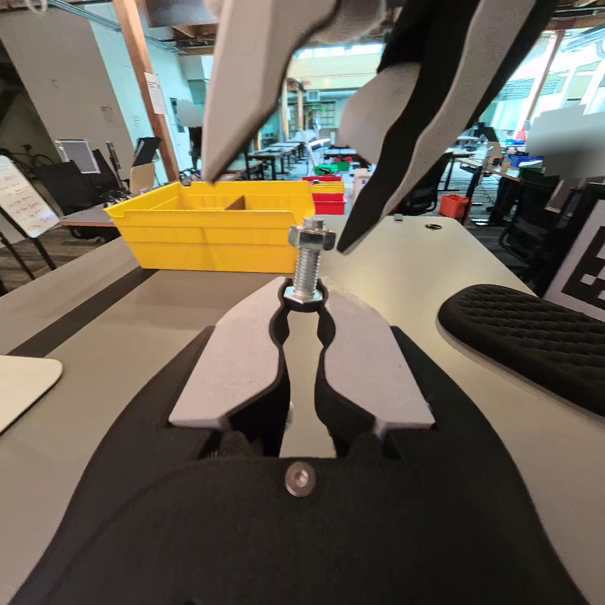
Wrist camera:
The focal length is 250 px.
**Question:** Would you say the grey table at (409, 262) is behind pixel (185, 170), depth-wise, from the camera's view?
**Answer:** nope

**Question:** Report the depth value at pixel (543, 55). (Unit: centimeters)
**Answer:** 475.7 cm from the camera.

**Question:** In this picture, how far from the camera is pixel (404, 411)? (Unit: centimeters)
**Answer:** Depth: 6.5 cm.

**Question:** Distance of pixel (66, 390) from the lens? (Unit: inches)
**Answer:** Its depth is about 9.4 in.

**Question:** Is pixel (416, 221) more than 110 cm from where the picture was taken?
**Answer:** nope

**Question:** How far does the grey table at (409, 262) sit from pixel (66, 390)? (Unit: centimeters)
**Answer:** The distance is about 47.4 cm.

